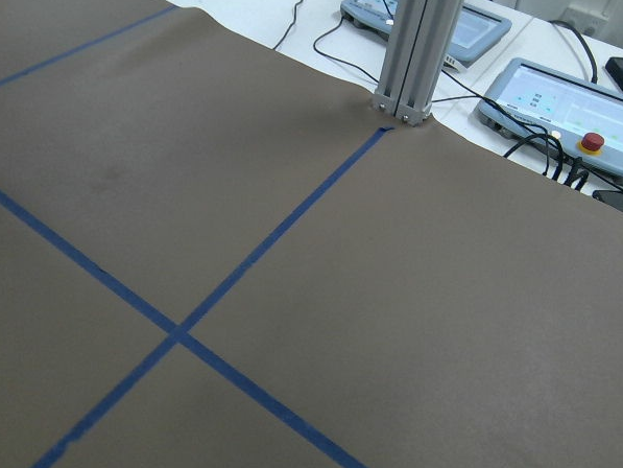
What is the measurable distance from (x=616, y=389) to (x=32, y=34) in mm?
781

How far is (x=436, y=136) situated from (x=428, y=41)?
11.6 centimetres

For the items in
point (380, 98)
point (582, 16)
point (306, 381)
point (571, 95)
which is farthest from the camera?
point (582, 16)

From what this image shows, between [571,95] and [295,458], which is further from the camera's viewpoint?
[571,95]

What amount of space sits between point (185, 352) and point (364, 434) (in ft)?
0.484

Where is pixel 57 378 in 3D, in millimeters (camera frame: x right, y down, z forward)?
(-185, 105, 351)

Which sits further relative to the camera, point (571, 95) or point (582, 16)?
point (582, 16)

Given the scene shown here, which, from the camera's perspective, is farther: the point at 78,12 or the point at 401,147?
the point at 78,12

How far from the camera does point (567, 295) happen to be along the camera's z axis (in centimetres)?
44.9

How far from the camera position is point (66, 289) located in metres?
0.399

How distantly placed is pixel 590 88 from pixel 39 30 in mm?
885

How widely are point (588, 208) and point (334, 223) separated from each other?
285mm

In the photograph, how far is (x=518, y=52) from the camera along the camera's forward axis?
3.172ft

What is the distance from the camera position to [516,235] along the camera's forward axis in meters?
0.492

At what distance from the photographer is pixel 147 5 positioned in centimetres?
72.9

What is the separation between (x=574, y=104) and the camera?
80.8cm

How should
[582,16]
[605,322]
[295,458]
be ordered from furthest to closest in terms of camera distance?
[582,16]
[605,322]
[295,458]

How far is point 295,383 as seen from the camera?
367 mm

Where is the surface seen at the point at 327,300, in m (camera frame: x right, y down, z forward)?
(0.014, 0.057, 0.419)

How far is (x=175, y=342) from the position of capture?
0.379 m

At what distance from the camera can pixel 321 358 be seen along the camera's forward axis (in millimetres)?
383

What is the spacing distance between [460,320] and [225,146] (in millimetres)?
306

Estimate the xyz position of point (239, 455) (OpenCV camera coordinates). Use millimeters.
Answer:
(-49, 151, 330)
